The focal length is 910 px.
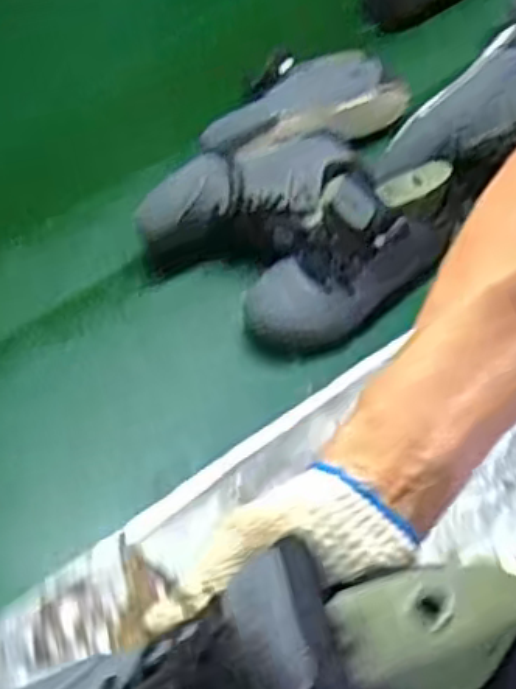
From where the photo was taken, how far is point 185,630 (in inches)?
15.22

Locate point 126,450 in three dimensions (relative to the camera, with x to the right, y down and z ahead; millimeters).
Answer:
(-136, 108, 955)

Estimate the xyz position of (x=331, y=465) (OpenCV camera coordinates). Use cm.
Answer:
(3.8, 6.2, 48.2)

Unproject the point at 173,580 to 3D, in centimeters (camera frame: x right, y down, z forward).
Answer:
(-6.9, 19.1, 76.4)

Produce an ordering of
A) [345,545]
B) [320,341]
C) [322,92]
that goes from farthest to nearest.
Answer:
[322,92] > [320,341] > [345,545]

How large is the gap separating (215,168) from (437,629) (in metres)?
0.651

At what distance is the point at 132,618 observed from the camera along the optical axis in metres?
0.758

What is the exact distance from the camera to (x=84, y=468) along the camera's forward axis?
939 millimetres

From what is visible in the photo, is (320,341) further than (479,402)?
Yes

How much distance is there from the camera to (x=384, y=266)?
90.5 centimetres

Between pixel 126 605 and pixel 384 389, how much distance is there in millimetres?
376

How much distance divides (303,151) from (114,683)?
0.690 meters

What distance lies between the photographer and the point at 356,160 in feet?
3.266

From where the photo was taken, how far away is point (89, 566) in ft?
2.587

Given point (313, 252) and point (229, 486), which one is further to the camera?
point (313, 252)

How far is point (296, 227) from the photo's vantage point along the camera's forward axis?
937 millimetres

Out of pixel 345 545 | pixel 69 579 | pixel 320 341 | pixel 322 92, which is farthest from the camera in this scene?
pixel 322 92

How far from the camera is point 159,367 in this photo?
0.961 meters

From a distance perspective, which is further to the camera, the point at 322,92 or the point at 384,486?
the point at 322,92

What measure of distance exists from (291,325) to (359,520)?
1.494ft

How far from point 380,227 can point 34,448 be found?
0.409m

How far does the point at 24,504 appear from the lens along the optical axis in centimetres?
91.3

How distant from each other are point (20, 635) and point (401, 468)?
40.9 centimetres
